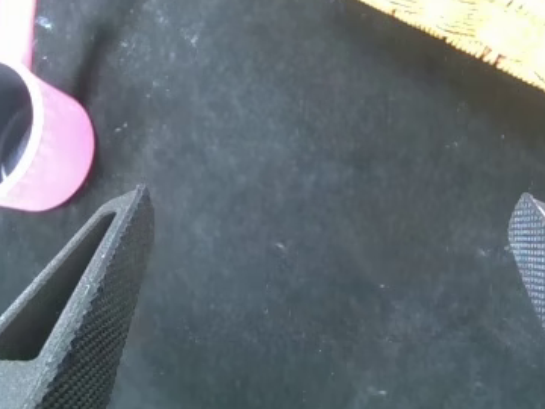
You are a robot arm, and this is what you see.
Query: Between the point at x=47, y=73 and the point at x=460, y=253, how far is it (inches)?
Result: Straight-line distance, the point at x=460, y=253 to the point at x=47, y=73: 11.6 in.
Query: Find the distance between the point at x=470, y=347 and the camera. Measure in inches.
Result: From the lens, the point at x=470, y=347 is about 9.4 in away.
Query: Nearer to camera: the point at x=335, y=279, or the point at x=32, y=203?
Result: Looking at the point at x=335, y=279 and the point at x=32, y=203, what sits nearer the lens is the point at x=335, y=279.
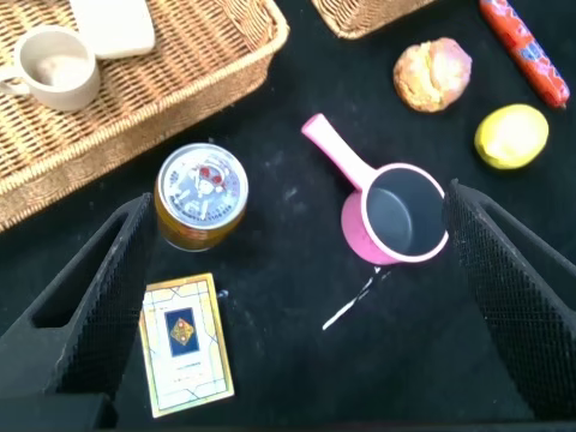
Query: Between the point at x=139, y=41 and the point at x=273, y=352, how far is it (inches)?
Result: Straight-line distance, the point at x=273, y=352 to the point at x=139, y=41: 11.3 in.
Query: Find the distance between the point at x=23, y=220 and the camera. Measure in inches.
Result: From the lens, the point at x=23, y=220 is about 11.5 in away.
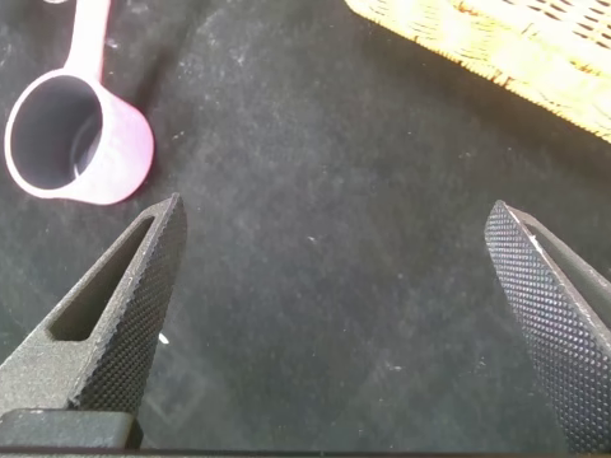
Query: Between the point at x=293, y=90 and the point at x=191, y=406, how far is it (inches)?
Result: Straight-line distance, the point at x=191, y=406 to the point at x=293, y=90: 9.1 in.
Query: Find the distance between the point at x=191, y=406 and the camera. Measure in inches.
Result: From the lens, the point at x=191, y=406 is about 11.4 in away.
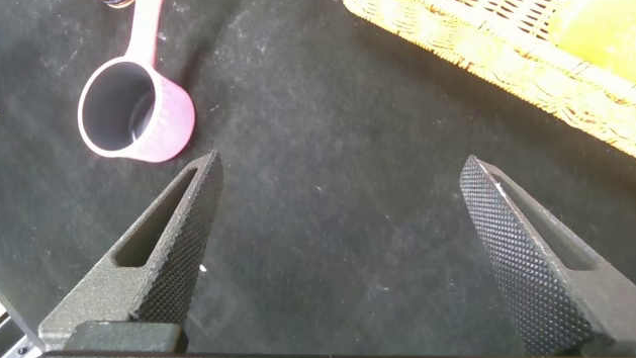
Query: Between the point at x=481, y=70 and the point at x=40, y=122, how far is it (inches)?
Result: Straight-line distance, the point at x=40, y=122 to the point at x=481, y=70: 18.3 in.
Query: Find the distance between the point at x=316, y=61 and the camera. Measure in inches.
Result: From the lens, the point at x=316, y=61 is about 11.4 in away.
